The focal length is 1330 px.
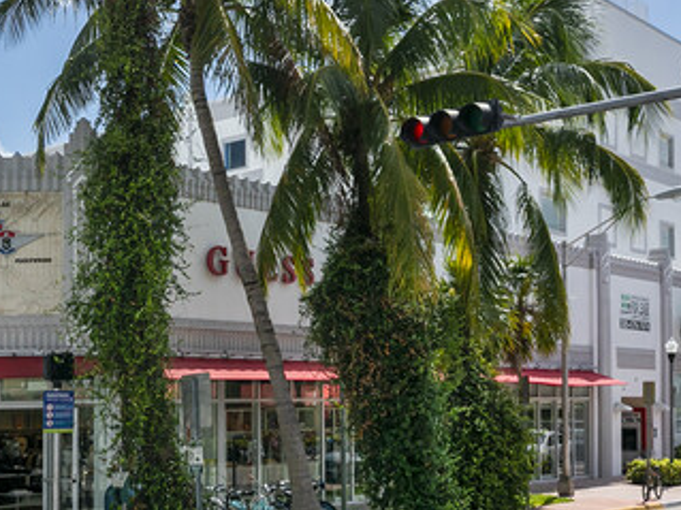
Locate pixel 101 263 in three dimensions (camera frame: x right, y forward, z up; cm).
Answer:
(-314, 1735, -12)

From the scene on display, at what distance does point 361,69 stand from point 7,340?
865cm

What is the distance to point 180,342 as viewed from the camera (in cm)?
2536

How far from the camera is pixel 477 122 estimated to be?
1305 cm

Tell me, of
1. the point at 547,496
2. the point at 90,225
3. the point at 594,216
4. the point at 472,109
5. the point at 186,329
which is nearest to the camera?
the point at 472,109

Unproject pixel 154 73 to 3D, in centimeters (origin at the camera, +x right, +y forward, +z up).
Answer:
(-248, 1763, 243)

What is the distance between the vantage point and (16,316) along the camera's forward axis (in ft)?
77.8

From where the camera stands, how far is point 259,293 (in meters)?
20.2

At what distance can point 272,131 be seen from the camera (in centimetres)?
2194

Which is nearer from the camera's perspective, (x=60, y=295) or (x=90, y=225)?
(x=90, y=225)

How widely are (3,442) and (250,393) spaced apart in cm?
517

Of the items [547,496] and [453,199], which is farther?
[547,496]

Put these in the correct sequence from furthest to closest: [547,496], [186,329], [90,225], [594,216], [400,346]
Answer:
[594,216]
[547,496]
[186,329]
[400,346]
[90,225]

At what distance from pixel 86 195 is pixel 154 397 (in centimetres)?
283

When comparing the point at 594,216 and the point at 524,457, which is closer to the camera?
the point at 524,457

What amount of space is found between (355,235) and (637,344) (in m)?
23.9

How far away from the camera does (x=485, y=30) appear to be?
799 inches

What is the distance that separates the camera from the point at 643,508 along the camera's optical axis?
31.9 meters

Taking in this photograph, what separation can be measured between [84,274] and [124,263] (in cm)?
70

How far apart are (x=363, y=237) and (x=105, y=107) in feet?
17.6

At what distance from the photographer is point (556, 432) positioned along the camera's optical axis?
39.6 metres

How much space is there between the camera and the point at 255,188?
27839 millimetres

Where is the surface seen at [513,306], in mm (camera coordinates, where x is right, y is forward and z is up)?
(3332, 27215, -975)
